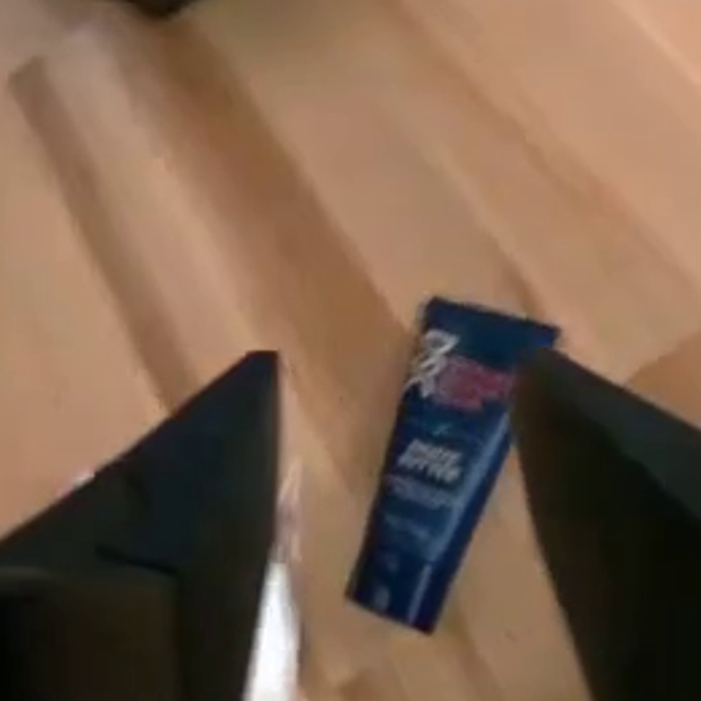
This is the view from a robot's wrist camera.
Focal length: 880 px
Longest visible extent of the dark blue tube at (443,465)? (in centimetres) 10.1 cm
What would you say the width of the dark blue tube at (443,465) is? (in centimetres) 3.5 cm
